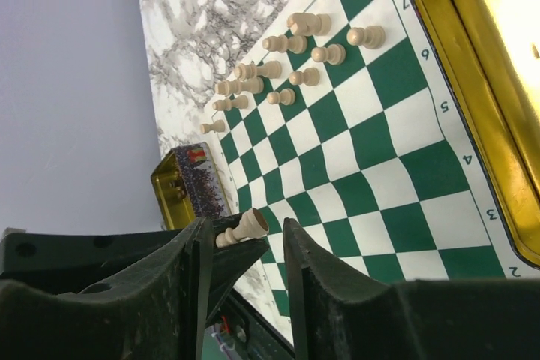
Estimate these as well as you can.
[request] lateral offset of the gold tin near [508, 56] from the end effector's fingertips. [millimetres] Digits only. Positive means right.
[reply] +140
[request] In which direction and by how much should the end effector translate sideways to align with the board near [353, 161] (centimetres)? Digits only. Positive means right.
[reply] +8.6
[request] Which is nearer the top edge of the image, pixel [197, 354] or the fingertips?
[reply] The fingertips.
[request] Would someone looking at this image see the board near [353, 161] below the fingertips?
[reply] No.
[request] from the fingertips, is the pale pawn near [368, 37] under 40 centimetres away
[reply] Yes.
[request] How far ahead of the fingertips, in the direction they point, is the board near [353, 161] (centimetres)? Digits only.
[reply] 11.1
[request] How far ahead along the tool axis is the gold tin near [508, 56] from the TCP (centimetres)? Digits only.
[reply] 8.1
